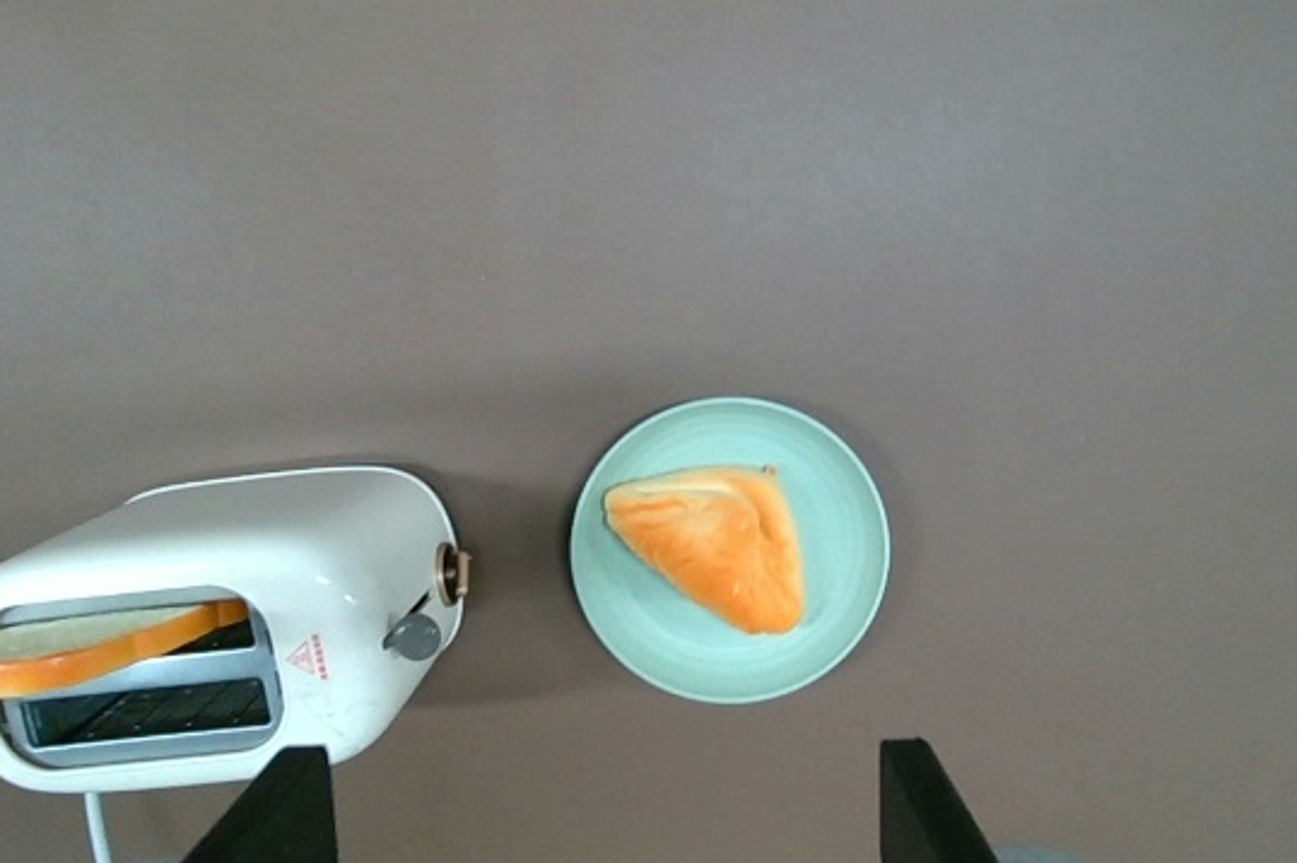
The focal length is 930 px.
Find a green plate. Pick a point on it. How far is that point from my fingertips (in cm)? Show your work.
Where the fingertips would meet: at (615, 735), depth ≈ 15.5 cm
Green plate: at (666, 637), depth ≈ 60.8 cm
Ahead = object depth - fingertip depth = 60.8 - 15.5 = 45.3 cm
Right of the fingertips ≈ 0.5 cm
Down from the fingertips ≈ 9.1 cm
Straight-line distance = √(ahead² + right² + down²) = √(45.3² + 0.5² + 9.1²) = 46.2 cm
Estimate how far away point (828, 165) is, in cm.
56.5
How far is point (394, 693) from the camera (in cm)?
47.7
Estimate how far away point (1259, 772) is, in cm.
62.1
